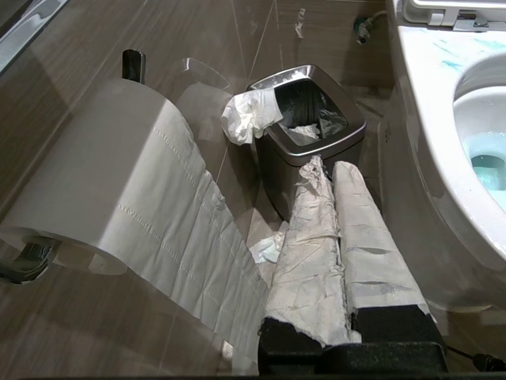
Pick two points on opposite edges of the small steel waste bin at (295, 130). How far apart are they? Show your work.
True size ≈ 21.4 cm
Edge pixels: (258, 161), (344, 91)
Size in pixels = sqrt((344 - 258)^2 + (161 - 91)^2) = 111 px
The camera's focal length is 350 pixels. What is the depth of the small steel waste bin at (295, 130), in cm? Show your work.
Distance = focal length * true size / size in pixels = 350 * 21.4 / 111 = 67.5 cm
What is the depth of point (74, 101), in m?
0.259
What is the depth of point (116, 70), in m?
0.298
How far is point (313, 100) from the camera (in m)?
0.730
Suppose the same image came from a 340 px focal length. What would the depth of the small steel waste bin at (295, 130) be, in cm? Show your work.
Distance = focal length * true size / size in pixels = 340 * 21.4 / 111 = 65.5 cm
